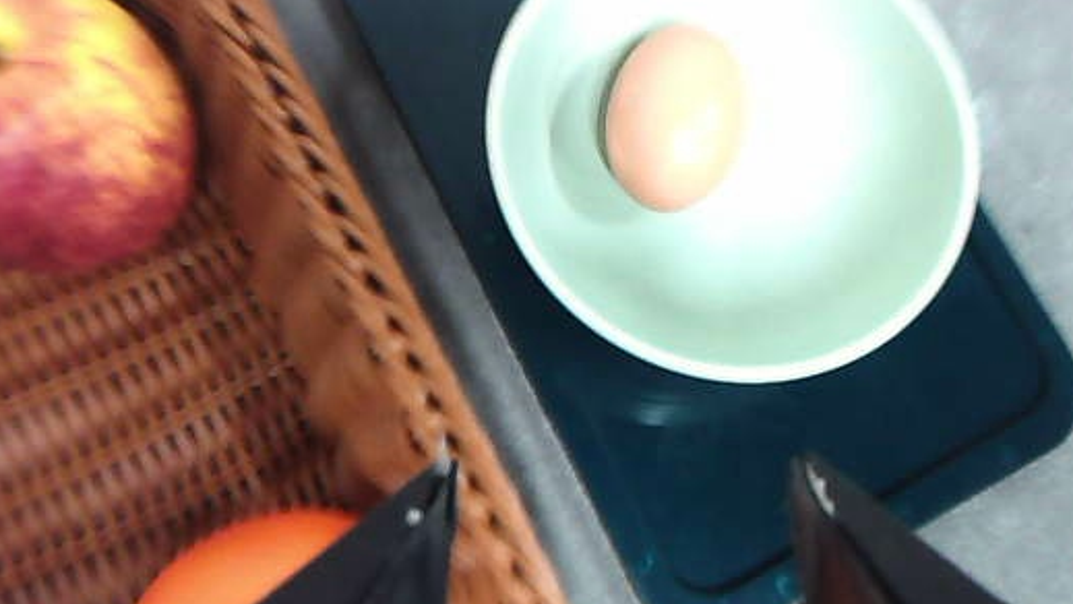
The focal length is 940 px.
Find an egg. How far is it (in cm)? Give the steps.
Position in the image: (675, 123)
Opposite edges: (668, 210), (680, 25)
Apparent span = √((680 - 668)² + (210 - 25)²) = 185 px
True span ≈ 6.0 cm
Distance = focal length · true span / apparent span = 940 · 6.0 / 185 = 30.5 cm
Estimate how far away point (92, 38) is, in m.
0.221
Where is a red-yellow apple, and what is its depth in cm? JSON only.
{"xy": [73, 123], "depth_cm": 21.7}
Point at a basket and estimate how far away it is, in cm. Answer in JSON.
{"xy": [251, 367], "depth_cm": 27.5}
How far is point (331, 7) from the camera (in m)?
0.316
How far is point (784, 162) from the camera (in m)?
0.317
